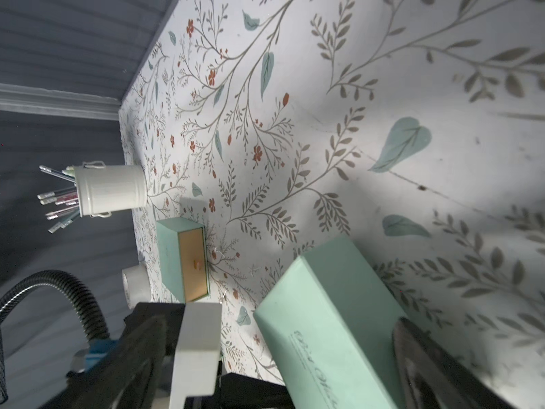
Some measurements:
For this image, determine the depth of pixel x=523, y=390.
9.1 centimetres
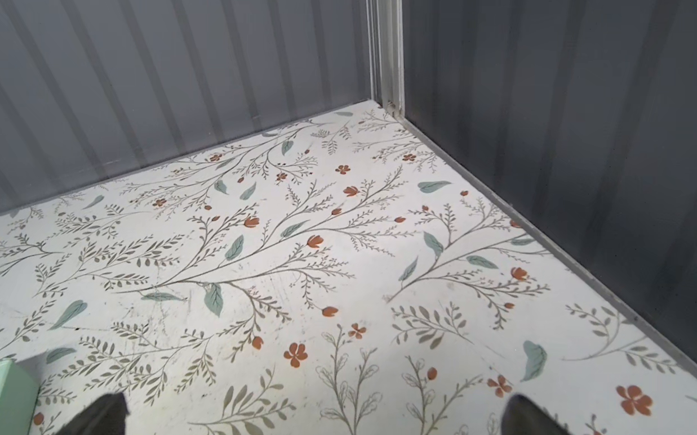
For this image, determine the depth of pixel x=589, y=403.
23.0 centimetres
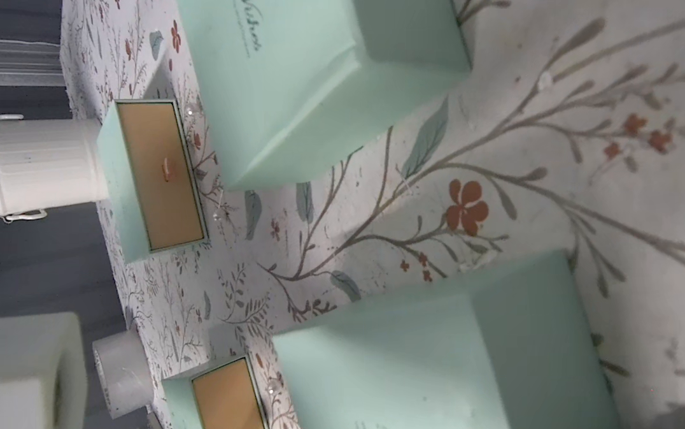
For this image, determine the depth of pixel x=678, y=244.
7.2 centimetres
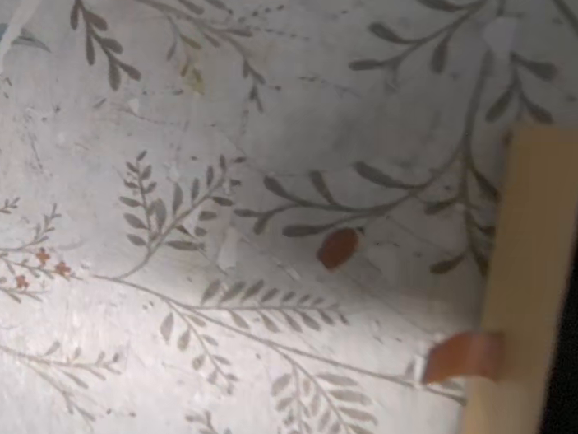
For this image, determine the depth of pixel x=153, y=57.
13.1 centimetres
